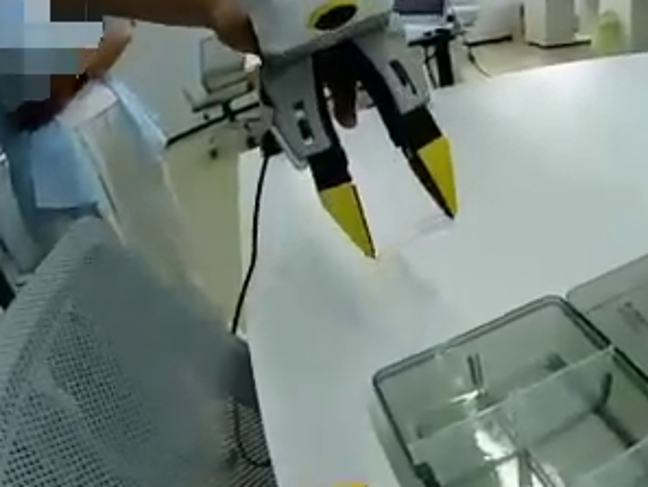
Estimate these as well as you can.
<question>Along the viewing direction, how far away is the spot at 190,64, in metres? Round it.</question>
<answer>around 4.13 m</answer>
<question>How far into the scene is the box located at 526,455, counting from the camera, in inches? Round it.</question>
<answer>around 8 in</answer>
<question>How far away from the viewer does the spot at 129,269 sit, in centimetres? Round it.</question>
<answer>around 31 cm</answer>
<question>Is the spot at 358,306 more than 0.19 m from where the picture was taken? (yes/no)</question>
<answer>yes</answer>
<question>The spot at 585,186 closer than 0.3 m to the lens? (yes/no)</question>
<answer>no</answer>
